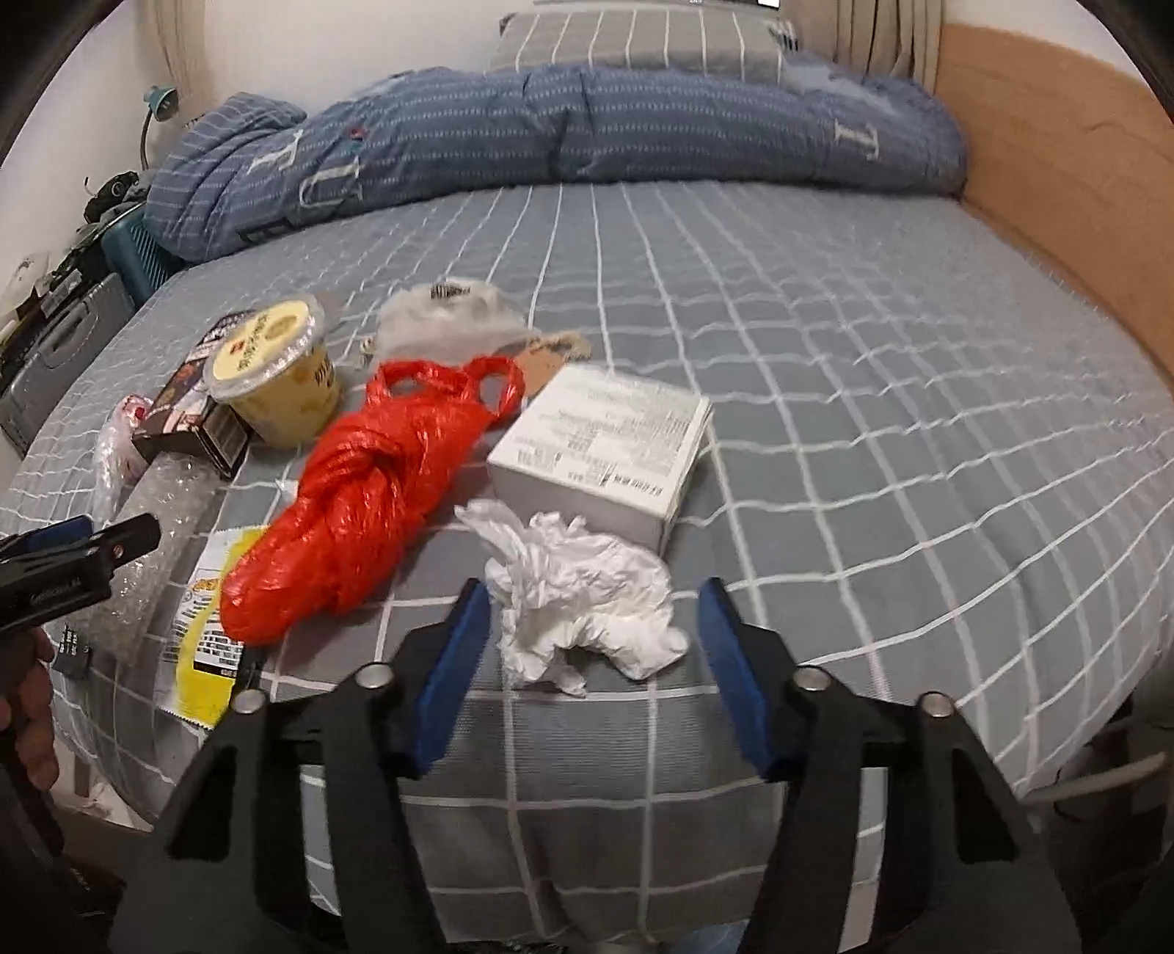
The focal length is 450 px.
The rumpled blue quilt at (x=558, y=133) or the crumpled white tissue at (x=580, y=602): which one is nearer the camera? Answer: crumpled white tissue
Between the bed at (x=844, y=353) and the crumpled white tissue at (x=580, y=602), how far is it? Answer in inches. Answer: 10.2
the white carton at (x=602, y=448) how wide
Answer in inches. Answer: 2.9
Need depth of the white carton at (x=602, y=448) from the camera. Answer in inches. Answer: 6.6
